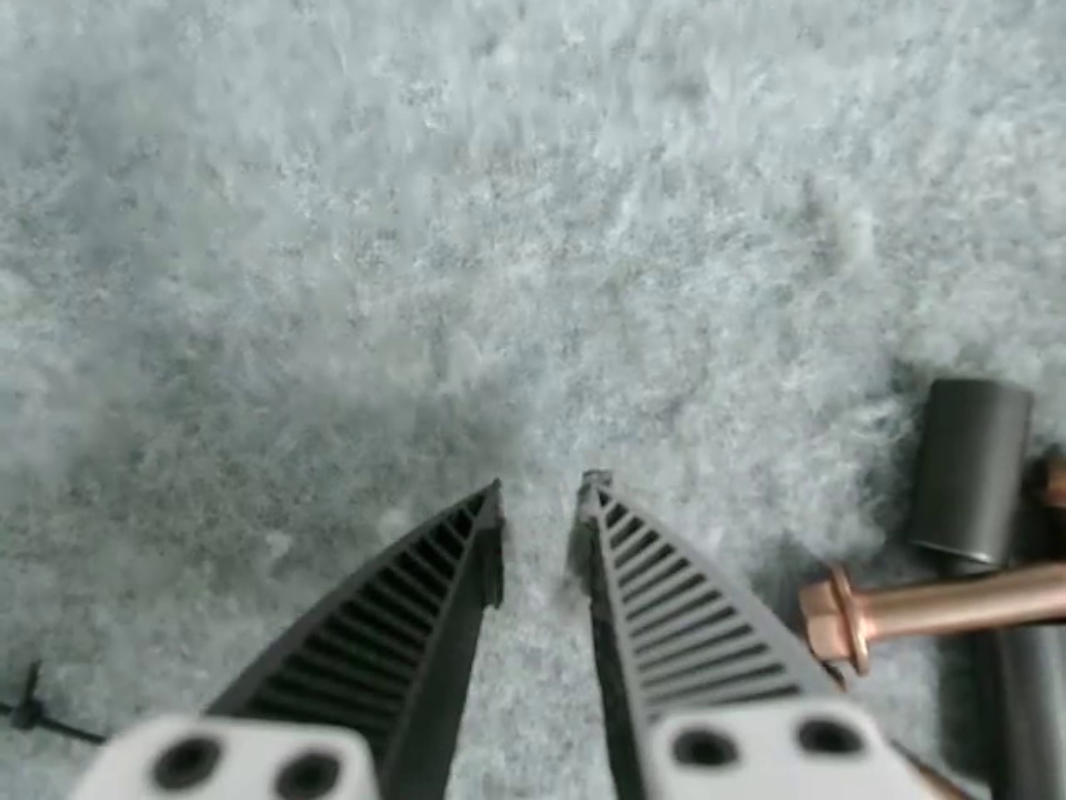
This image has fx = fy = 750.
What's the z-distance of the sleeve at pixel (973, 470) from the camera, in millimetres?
136 millimetres
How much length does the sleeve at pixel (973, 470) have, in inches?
1.3 inches
